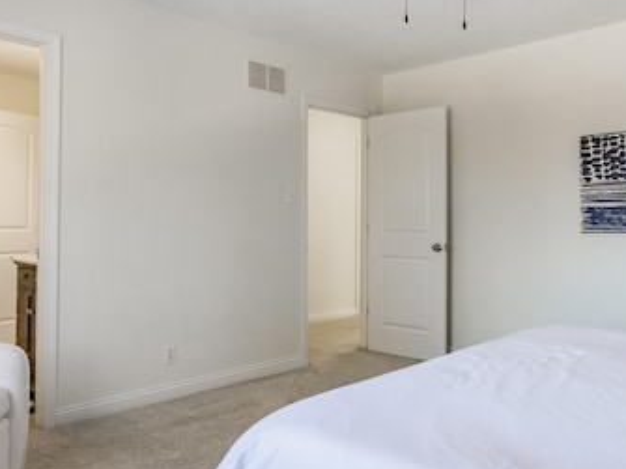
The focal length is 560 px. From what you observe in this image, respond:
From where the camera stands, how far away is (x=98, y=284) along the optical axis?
10.7 feet

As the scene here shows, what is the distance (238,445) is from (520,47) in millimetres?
3663

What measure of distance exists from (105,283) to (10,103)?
104 inches

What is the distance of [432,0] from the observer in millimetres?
3203

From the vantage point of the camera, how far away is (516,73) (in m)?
4.02

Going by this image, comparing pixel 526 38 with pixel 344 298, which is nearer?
pixel 526 38

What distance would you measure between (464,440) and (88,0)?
10.1 ft

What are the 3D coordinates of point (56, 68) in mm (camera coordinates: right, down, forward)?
(-1351, -890, 3077)

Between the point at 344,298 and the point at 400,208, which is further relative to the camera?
the point at 344,298

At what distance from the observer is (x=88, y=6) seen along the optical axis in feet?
10.5

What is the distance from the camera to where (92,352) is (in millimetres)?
3239

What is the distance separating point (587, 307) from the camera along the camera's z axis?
369 centimetres

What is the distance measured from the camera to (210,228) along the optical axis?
3.75 metres

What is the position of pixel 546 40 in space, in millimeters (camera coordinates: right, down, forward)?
(1661, -1381, 3839)

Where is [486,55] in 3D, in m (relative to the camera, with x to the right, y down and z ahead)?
(1.34, -1.38, 4.19)

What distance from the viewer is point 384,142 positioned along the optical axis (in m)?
4.71

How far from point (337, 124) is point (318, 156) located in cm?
45

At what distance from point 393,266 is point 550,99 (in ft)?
5.86

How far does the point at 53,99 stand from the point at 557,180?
126 inches

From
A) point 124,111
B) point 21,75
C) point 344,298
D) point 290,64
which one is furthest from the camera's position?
point 344,298

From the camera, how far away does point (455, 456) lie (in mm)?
1123

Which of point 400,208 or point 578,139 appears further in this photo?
point 400,208

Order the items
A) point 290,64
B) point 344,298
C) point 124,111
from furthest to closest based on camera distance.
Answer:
1. point 344,298
2. point 290,64
3. point 124,111
